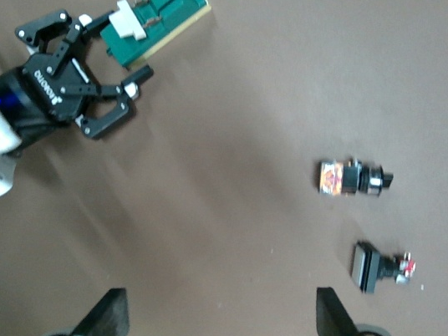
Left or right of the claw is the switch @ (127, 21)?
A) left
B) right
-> A) left
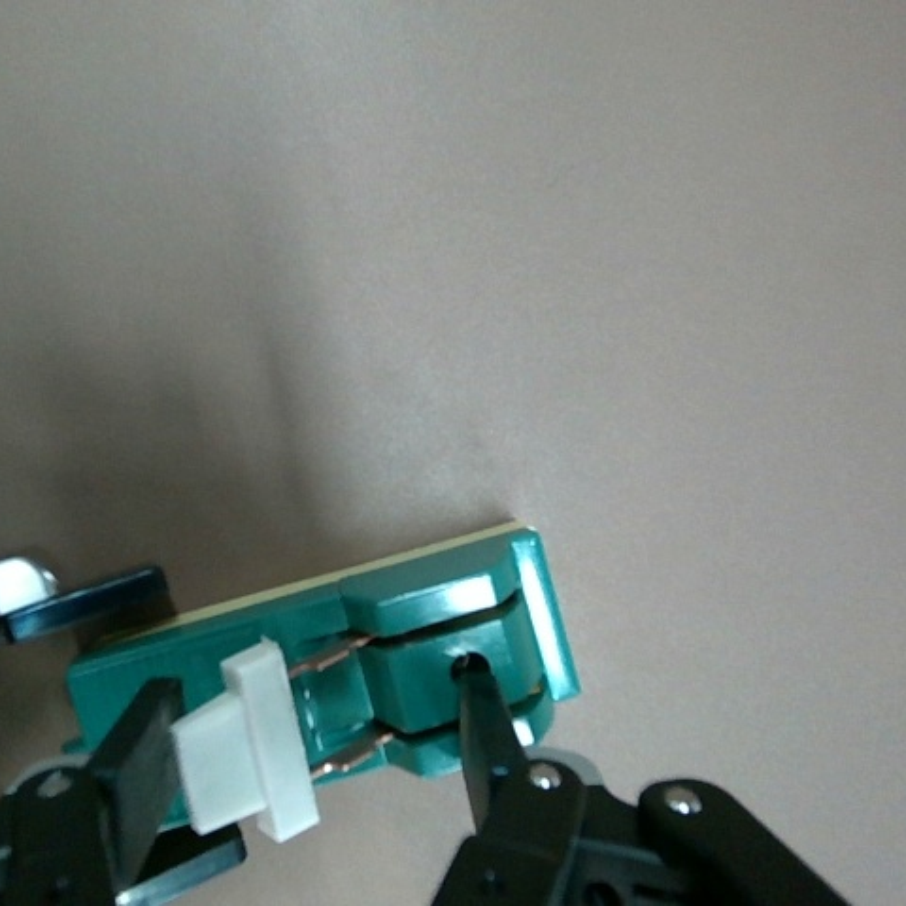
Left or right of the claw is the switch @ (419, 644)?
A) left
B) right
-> B) right
